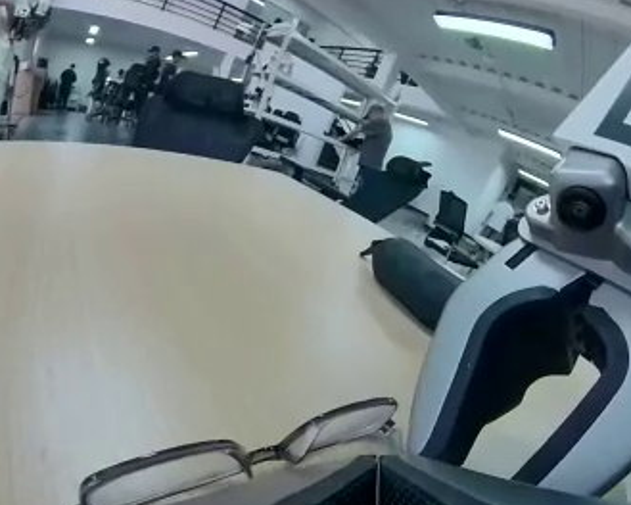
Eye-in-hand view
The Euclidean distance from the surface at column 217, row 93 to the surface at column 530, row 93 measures 167.3 inches.
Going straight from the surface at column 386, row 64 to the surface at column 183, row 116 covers 162.8 inches.
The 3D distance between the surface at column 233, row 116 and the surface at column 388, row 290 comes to 45.0 inches.
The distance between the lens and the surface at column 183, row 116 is 45.5 inches.
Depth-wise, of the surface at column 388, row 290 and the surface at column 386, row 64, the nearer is the surface at column 388, row 290.
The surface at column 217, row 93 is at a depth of 45.3 inches.
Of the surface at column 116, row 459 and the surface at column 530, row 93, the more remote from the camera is the surface at column 530, row 93.
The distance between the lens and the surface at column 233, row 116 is 47.1 inches.
